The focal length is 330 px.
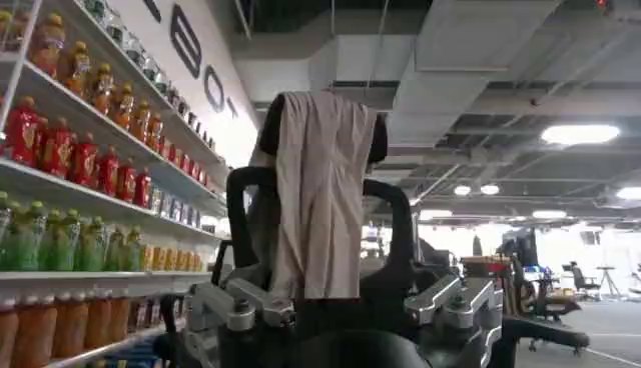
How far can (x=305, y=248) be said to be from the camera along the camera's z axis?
57.2 centimetres

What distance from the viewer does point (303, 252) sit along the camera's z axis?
0.570 m

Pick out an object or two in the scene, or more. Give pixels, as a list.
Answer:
- beige cloth (323, 190)

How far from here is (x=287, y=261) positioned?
21.92 inches

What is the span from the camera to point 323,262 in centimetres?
55.6

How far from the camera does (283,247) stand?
0.557 m
